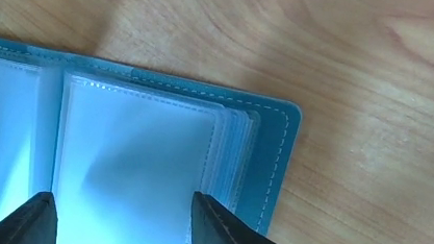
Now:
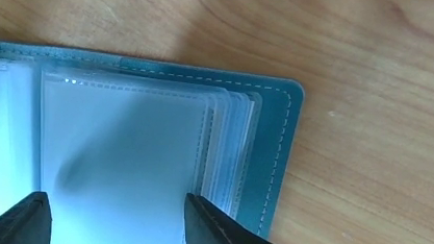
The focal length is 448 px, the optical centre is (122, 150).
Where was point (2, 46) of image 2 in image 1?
[29, 49]
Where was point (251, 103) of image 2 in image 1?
[250, 122]
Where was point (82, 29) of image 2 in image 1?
[101, 38]
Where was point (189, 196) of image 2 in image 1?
moved
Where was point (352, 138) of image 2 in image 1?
[349, 158]
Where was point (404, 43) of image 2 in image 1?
[400, 67]
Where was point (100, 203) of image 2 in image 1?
[101, 203]
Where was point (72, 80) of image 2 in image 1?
[86, 82]
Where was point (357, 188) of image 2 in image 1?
[353, 210]
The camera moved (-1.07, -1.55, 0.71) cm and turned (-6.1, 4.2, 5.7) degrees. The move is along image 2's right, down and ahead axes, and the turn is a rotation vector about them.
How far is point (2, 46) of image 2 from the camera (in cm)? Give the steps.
Same point in image 1: (29, 49)
Lens distortion: small
Without the rotation = (29, 49) rotated by (6.1, -4.2, -5.7) degrees = (-22, 7)
Disparity in y = 7 - 46 = -39 px
Pixels from centre = 7 - 150 = -143 px
Depth = (focal length * move down - pixels from centre * move ahead) / disparity = (448 * (-1.55) - (-143) * 0.71) / (-39) = (-694.4 - (-101.53)) / (-39) = -592.87 / (-39) = 15.2 cm
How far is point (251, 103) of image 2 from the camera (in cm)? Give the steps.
Same point in image 1: (250, 122)
Lens distortion: small
Without the rotation = (250, 122) rotated by (6.1, -4.2, -5.7) degrees = (211, 64)
Disparity in x = 211 - 251 = -40 px
Pixels from centre = 211 - 122 = 89 px
Depth = (focal length * move right - pixels from centre * move ahead) / disparity = (448 * (-1.07) - 89 * 0.71) / (-40) = (-479.36 - 63.19) / (-40) = -542.55 / (-40) = 13.6 cm
